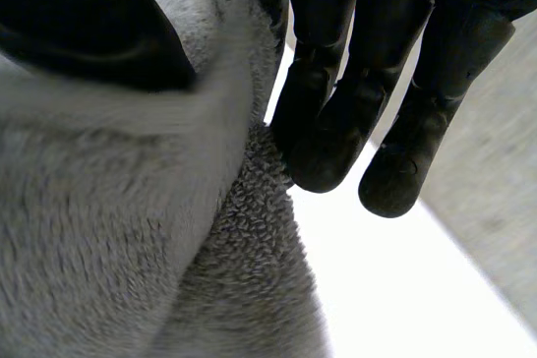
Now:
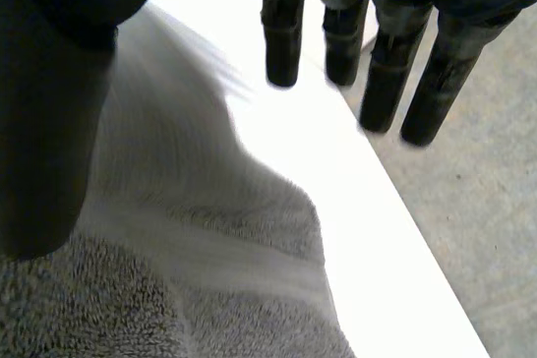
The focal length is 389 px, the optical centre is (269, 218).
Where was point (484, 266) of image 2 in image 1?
[388, 116]
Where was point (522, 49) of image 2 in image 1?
out of view
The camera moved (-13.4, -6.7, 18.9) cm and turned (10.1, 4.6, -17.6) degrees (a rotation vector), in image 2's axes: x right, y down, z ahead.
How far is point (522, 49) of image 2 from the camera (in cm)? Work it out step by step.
Same point in image 1: out of view, so can't triangulate
Estimated depth ~ 61.7 cm
